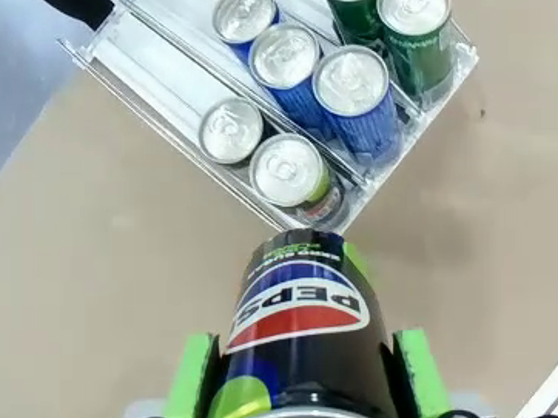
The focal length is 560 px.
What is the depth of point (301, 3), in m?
0.551
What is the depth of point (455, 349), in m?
0.447
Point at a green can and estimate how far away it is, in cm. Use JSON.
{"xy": [415, 0], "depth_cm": 37.3}
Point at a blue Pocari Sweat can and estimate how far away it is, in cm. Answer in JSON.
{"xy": [247, 11], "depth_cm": 40.5}
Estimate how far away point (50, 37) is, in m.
1.812
